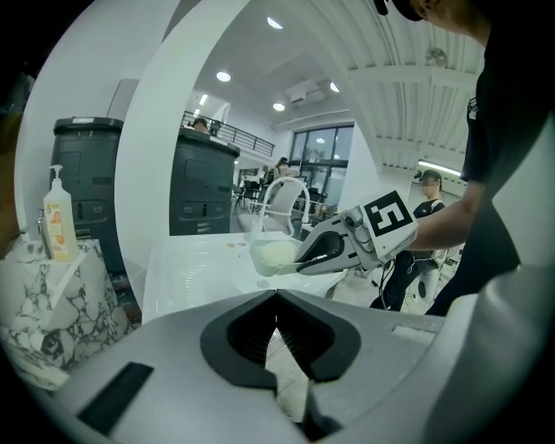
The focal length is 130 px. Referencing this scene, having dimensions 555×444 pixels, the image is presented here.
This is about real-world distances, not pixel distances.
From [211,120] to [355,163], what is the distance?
6308 millimetres

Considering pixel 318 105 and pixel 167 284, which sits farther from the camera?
pixel 318 105

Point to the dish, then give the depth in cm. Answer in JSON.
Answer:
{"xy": [277, 254], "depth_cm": 21.6}

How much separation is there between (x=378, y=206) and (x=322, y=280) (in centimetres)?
36.6

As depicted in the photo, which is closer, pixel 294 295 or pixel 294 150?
pixel 294 295

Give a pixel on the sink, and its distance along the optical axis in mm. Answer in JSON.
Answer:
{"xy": [191, 274], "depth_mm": 335}

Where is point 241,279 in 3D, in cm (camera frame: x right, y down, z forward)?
(-11.3, 18.2, 38.7)

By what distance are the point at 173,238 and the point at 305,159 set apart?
690.6cm

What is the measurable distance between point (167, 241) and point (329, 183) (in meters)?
5.959

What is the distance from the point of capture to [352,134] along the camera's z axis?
4455 millimetres

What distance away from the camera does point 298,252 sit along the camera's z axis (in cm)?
22.8

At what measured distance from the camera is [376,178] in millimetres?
3834

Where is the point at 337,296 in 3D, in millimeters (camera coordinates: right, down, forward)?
(799, 979, 1508)

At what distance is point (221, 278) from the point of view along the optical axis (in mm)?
364

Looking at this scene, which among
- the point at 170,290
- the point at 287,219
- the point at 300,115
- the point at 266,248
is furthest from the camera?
the point at 300,115

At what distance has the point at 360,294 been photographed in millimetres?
1581

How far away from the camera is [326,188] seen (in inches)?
216.73

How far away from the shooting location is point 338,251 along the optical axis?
195 millimetres

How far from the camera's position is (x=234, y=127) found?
17.608 ft

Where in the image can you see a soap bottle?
[57,218]
